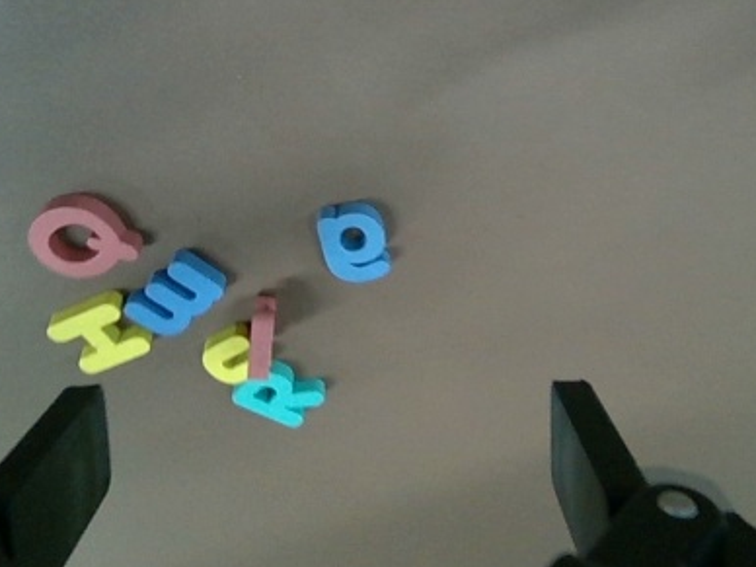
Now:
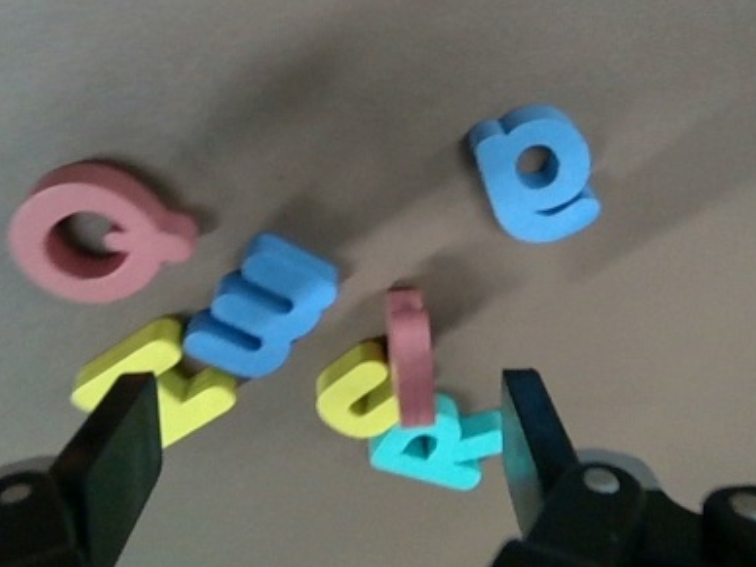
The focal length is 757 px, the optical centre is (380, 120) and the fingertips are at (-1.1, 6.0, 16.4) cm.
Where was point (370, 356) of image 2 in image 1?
[240, 332]
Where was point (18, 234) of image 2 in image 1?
[32, 233]
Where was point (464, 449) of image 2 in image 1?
[294, 399]
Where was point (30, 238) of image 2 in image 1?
[40, 236]
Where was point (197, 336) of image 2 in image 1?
[132, 305]
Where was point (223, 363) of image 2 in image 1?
[146, 324]
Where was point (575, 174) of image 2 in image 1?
[375, 246]
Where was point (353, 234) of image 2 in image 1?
[240, 258]
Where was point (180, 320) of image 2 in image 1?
[123, 293]
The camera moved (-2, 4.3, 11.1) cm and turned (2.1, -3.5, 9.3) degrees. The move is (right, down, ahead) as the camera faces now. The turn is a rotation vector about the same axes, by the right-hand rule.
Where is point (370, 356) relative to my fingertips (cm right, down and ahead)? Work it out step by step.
Same point in image 1: (240, 332)
Lens distortion: small
Corrected for the turn = (240, 332) rotated by (-2.1, 3.5, -9.3) degrees = (324, 377)
Disparity in x = 324 - 370 = -46 px
Pixels from centre = 324 - 380 = -56 px
Depth = (focal length × move right - pixels from centre × move ahead) / disparity = (757 × (-2) - (-56) × 11.1) / (-46) = (-1514 - (-621.6)) / (-46) = -892.4 / (-46) = 19.4 cm
Right of the camera = (x - centre x) × depth / focal length = (370 - 380) × 19.4 / 757 = -0.3 cm
Down from the camera = (y - centre y) × depth / focal length = (356 - 120) × 19.4 / 757 = 6.0 cm
From the fingertips = (right, down, depth) - fingertips = (-0.3, 6.0, 19.4) - (-1.1, 6.0, 16.4) = (0.8, 0.0, 3.0) cm
If I closed now, would that point be between the fingertips? no
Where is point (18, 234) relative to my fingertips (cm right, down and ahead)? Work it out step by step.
Same point in image 1: (32, 233)
Lens distortion: small
Corrected for the turn = (32, 233) rotated by (-2.1, 3.5, -9.3) degrees = (108, 309)
Disparity in x = 108 - 18 = 90 px
Pixels from centre = 108 - 380 = -272 px
Depth = (focal length × move right - pixels from centre × move ahead) / disparity = (757 × (-2) - (-272) × 11.1) / 90 = (-1514 - (-3019.2)) / 90 = 1505.2 / 90 = 16.7 cm
Right of the camera = (x - centre x) × depth / focal length = (18 - 380) × 16.7 / 757 = -8.0 cm
Down from the camera = (y - centre y) × depth / focal length = (234 - 120) × 16.7 / 757 = 2.5 cm
From the fingertips = (right, down, depth) - fingertips = (-8.0, 2.5, 16.7) - (-1.1, 6.0, 16.4) = (-6.9, -3.5, 0.3) cm
If I closed now, would that point be between the fingertips? no
